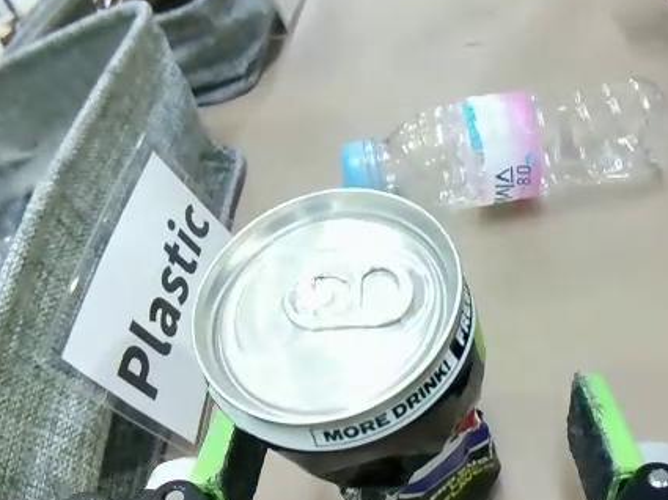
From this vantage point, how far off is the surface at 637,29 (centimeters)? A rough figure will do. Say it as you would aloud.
Thirty-eight centimetres
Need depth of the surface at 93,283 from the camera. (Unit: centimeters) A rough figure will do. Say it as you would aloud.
Twenty centimetres
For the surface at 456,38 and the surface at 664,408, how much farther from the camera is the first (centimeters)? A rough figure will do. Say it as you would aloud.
Twenty-one centimetres
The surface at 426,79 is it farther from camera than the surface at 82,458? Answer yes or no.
Yes
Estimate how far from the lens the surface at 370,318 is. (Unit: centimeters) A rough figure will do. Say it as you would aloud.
Eleven centimetres
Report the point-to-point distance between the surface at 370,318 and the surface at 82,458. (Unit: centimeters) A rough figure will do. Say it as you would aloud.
Fourteen centimetres
